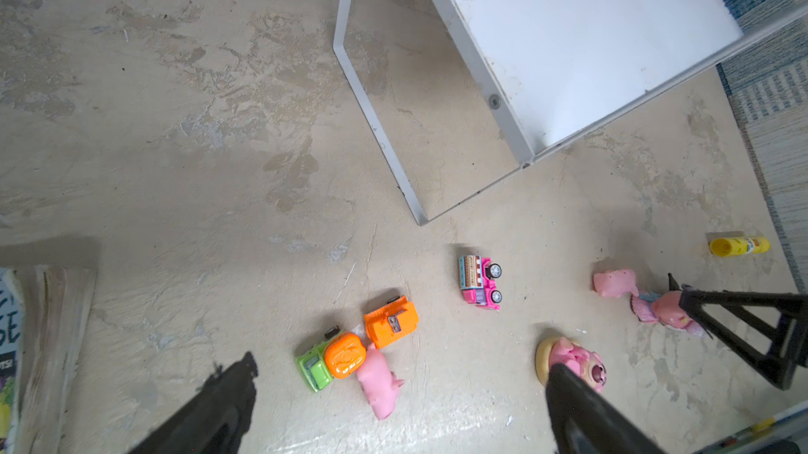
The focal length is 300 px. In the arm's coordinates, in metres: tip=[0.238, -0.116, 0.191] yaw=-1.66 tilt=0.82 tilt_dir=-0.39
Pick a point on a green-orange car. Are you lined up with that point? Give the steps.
Green-orange car: pixel (330, 359)
Where the gripper would land if it went straight down: (338, 343)
Gap right in the picture ≈ -0.005 m
Gap up in the picture ≈ -0.009 m
Picture right, in the arm's axes = (cos(yaw), sin(yaw)) = (cos(-1.66), sin(-1.66)) = (-0.089, -0.996)
Picture up, in the arm's axes = (-sin(yaw), cos(yaw)) = (0.996, -0.089)
Move = gap right * picture right + gap up * picture up = -0.005 * (-0.089, -0.996) + (-0.009) * (0.996, -0.089) = (-0.009, 0.006) m
Goal = tip + move = (0.238, -0.116) + (-0.009, 0.006) = (0.229, -0.110) m
Length of the move = sqrt((-0.009)^2 + 0.006^2) = 0.011 m
Lined up (within 0.02 m)? 0.011 < 0.02, so yes
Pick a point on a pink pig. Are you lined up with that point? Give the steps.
Pink pig: pixel (379, 384)
Where the gripper would land if it went straight down: (338, 343)
Gap right in the picture ≈ 0.034 m
Gap up in the picture ≈ -0.029 m
Picture right, in the arm's axes = (cos(yaw), sin(yaw)) = (cos(-1.66), sin(-1.66)) = (-0.089, -0.996)
Picture up, in the arm's axes = (-sin(yaw), cos(yaw)) = (0.996, -0.089)
Move = gap right * picture right + gap up * picture up = 0.034 * (-0.089, -0.996) + (-0.029) * (0.996, -0.089) = (-0.032, -0.031) m
Goal = tip + move = (0.238, -0.116) + (-0.032, -0.031) = (0.206, -0.147) m
Length of the move = sqrt((-0.032)^2 + (-0.031)^2) = 0.045 m
Lined up (within 0.02 m)? 0.045 >= 0.02, so no
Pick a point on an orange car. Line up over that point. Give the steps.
Orange car: pixel (390, 321)
Where the gripper would land if it went straight down: (338, 343)
Gap right in the picture ≈ 0.043 m
Gap up in the picture ≈ 0.014 m
Picture right, in the arm's axes = (cos(yaw), sin(yaw)) = (cos(-1.66), sin(-1.66)) = (-0.089, -0.996)
Picture up, in the arm's axes = (-sin(yaw), cos(yaw)) = (0.996, -0.089)
Move = gap right * picture right + gap up * picture up = 0.043 * (-0.089, -0.996) + 0.014 * (0.996, -0.089) = (0.010, -0.044) m
Goal = tip + move = (0.238, -0.116) + (0.010, -0.044) = (0.248, -0.160) m
Length of the move = sqrt(0.010^2 + (-0.044)^2) = 0.045 m
Lined up before the move (within 0.02 m)? 0.045 >= 0.02, so no
